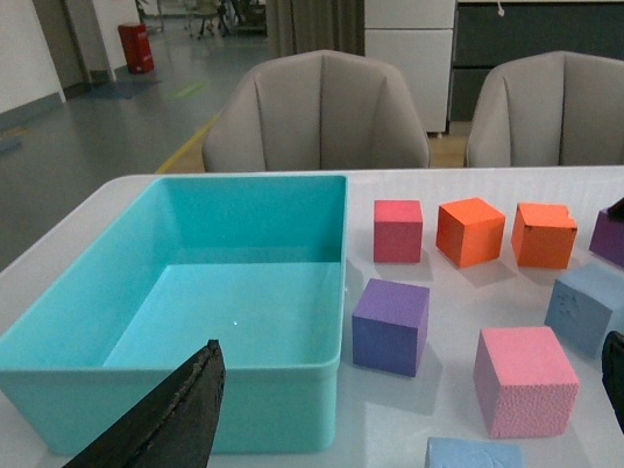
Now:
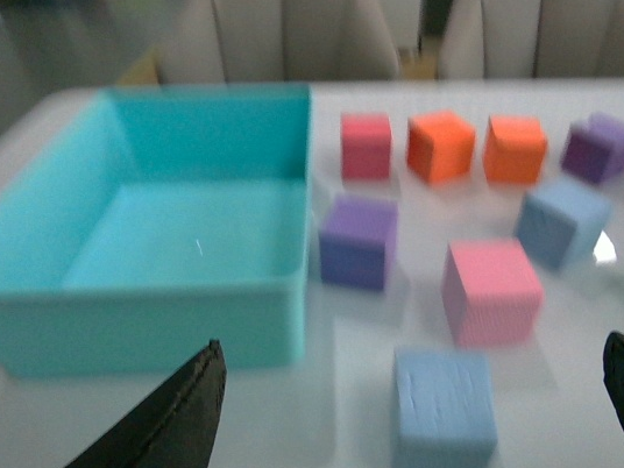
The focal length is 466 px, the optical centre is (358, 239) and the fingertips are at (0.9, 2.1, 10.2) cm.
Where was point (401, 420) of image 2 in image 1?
out of view
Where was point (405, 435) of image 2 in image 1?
out of view
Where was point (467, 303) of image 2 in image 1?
[500, 391]
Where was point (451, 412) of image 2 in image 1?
out of view
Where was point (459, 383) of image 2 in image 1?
out of view
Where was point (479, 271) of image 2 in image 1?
[511, 359]
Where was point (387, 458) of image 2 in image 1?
out of view
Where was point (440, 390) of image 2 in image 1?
out of view
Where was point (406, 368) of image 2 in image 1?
[440, 460]
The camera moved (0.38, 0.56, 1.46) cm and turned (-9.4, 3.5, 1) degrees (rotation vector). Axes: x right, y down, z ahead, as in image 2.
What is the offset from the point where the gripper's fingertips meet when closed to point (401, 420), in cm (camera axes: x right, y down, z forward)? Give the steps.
Same point in image 1: out of view, so can't triangulate
Depth ~ 26.4 cm
Right of the camera = (x - centre x) * depth / focal length = (401 - 358) * 26.4 / 466 = 2.4 cm
Down from the camera = (y - centre y) * depth / focal length = (420 - 239) * 26.4 / 466 = 10.3 cm
Offset = (right, down, depth) - fingertips = (2.4, 10.3, 26.4) - (0.9, 2.1, 10.2) = (1.5, 8.2, 16.2) cm
Between the fingers? no
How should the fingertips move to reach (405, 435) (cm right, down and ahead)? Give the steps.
Same point in image 1: out of view, so can't triangulate
Depth ~ 25.8 cm
Right of the camera ~ 2.7 cm
Down from the camera ~ 11.0 cm
Offset = (right, down, depth) - fingertips = (2.7, 11.0, 25.8) - (0.9, 2.1, 10.2) = (1.8, 8.9, 15.6) cm
Between the fingers? no
